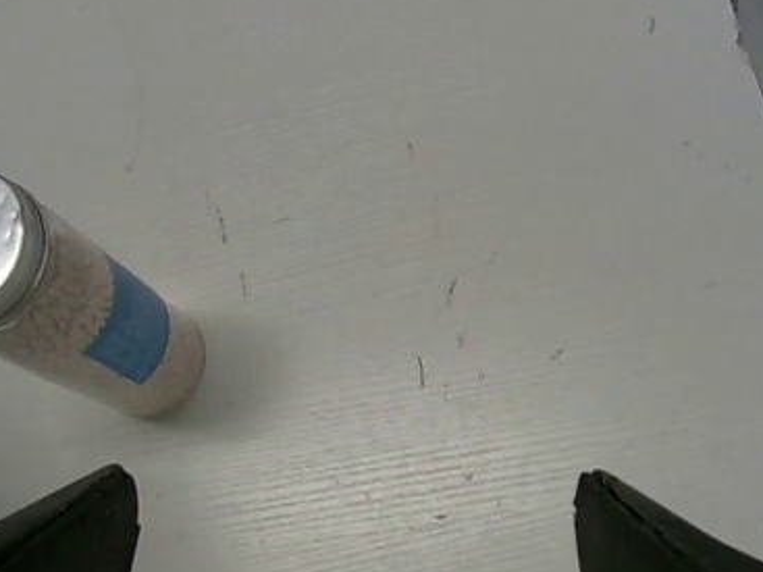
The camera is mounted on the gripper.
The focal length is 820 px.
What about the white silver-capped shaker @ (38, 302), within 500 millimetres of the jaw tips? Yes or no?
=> Yes.
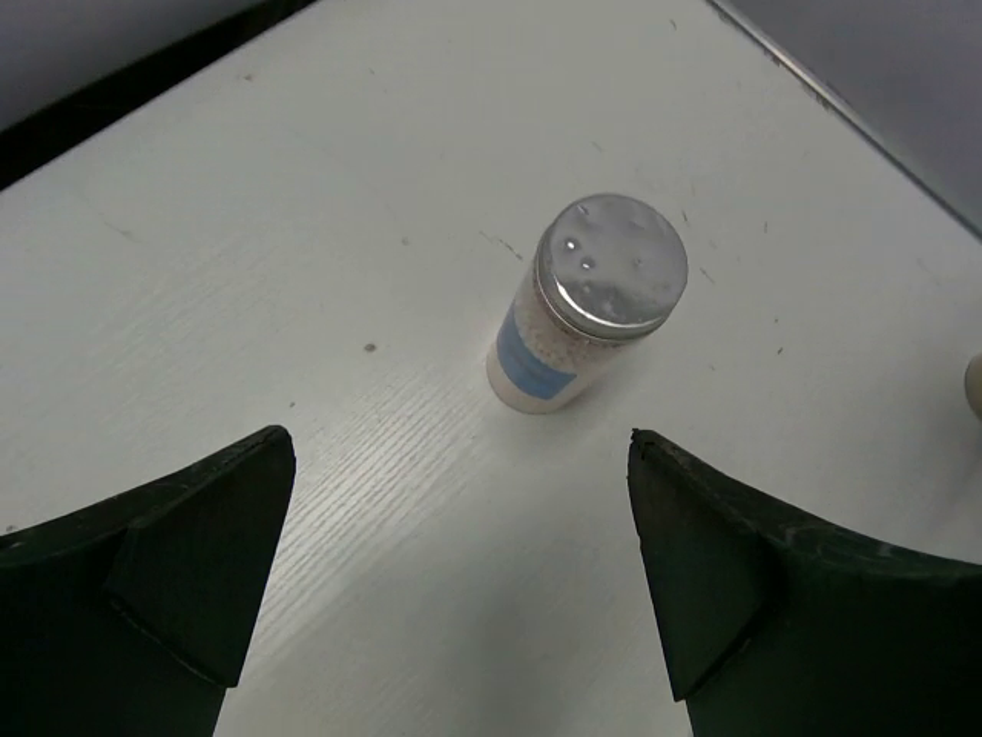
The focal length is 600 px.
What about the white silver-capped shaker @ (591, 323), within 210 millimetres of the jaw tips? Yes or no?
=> Yes.
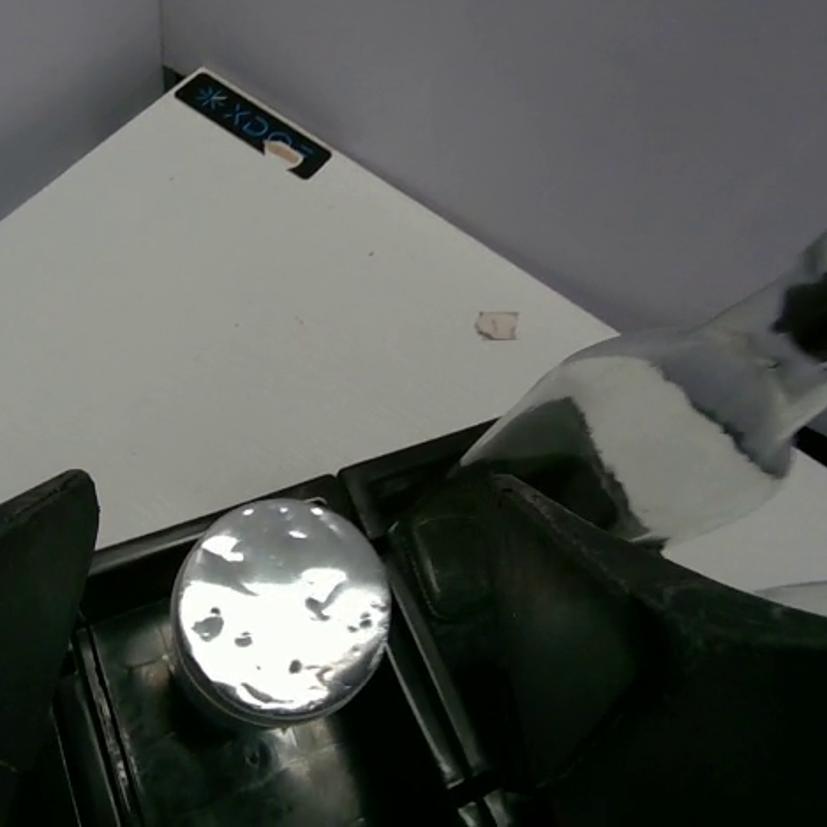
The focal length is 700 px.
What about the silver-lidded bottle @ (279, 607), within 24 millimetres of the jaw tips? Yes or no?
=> No.
